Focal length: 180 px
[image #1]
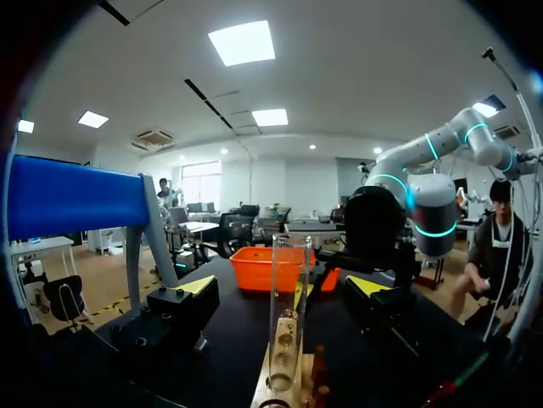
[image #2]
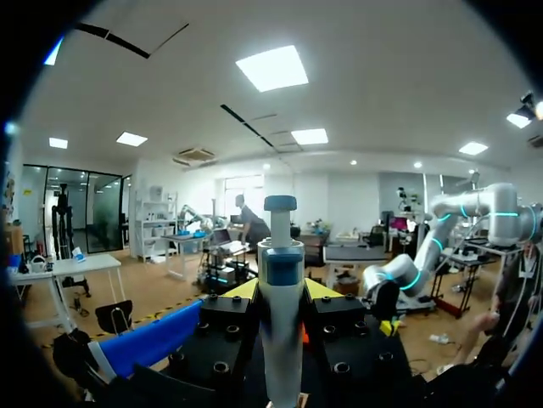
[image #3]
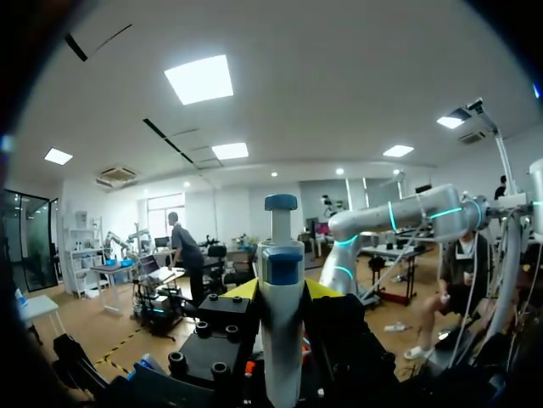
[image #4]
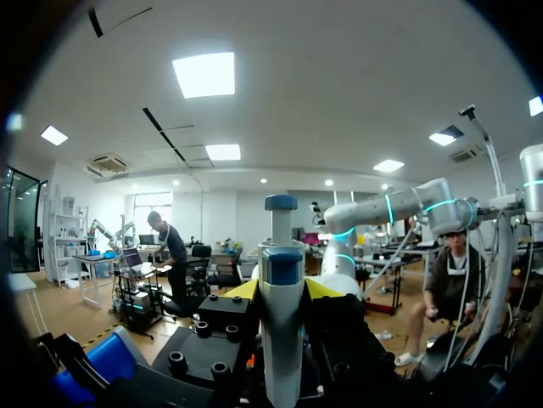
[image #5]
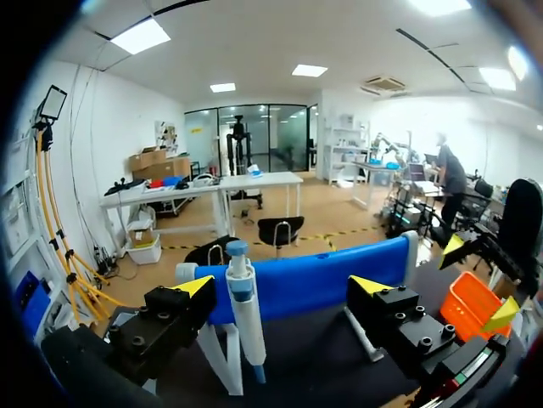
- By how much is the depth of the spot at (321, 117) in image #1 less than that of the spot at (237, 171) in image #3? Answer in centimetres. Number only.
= 95
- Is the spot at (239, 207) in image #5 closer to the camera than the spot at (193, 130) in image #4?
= No
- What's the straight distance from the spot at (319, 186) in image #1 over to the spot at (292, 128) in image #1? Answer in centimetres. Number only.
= 217
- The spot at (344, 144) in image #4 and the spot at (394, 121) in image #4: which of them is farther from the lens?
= spot at (344, 144) in image #4
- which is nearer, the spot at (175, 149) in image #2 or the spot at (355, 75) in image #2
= spot at (355, 75) in image #2
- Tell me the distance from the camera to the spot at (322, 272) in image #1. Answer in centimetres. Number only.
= 21
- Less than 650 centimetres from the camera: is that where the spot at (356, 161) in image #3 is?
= Yes
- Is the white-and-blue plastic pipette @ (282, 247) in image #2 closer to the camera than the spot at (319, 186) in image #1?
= Yes
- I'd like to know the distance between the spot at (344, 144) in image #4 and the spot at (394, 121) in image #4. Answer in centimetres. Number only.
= 106
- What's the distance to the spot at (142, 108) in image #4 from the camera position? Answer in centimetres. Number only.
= 141
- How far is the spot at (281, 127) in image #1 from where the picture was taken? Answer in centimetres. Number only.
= 347
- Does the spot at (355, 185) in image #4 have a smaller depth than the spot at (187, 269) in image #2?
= No
